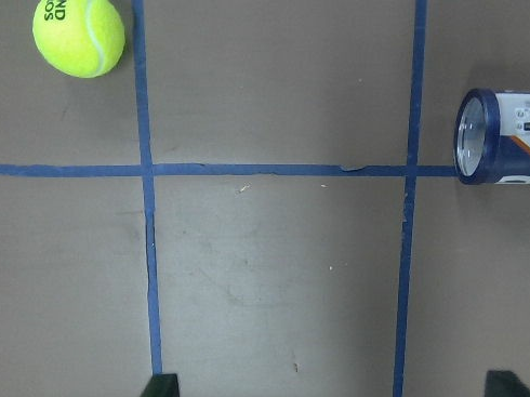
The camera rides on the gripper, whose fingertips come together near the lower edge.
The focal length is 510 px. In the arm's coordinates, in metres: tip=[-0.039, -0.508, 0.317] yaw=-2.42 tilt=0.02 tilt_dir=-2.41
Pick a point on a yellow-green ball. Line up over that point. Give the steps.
Yellow-green ball: pixel (78, 32)
Where the gripper would land: (308, 229)
Offset right in the picture ≈ -0.172 m
Offset up in the picture ≈ 0.162 m
Picture right, in the arm's axes = (cos(yaw), sin(yaw)) = (cos(-2.42), sin(-2.42)) = (-0.751, -0.661)
Picture up, in the arm's axes = (-sin(yaw), cos(yaw)) = (0.661, -0.751)
Move = offset right × picture right + offset up × picture up = -0.172 × (-0.751, -0.661) + 0.162 × (0.661, -0.751) = (0.236, -0.008) m
New position = tip + move = (-0.039, -0.508) + (0.236, -0.008) = (0.197, -0.516) m
Distance to move = √(0.236² + (-0.008)²) = 0.236 m
Already lined up (within 0.02 m)? 0.236 ≥ 0.02, so no
